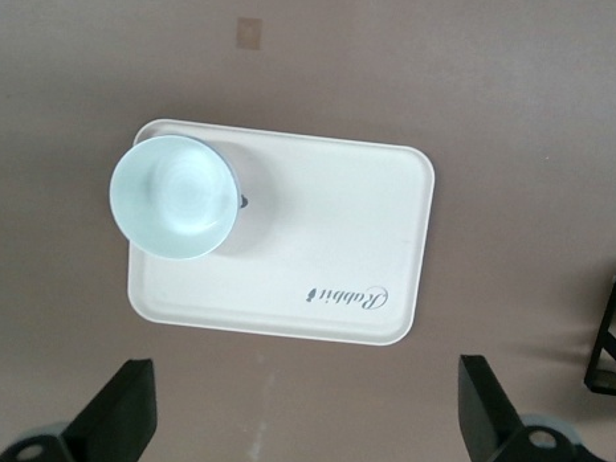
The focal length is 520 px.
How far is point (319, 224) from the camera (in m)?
0.54
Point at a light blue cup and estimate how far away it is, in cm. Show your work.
Pixel: (174, 193)
Edges: (115, 167), (232, 226)
Size in the image = sqrt((232 - 115)^2 + (226 - 167)^2) = 131 px
Real size: about 11.9 cm
Distance = focal length * real size / size in the image = 520 * 11.9 / 131 = 47.2 cm
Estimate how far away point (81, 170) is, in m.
0.53
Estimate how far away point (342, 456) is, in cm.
59.7
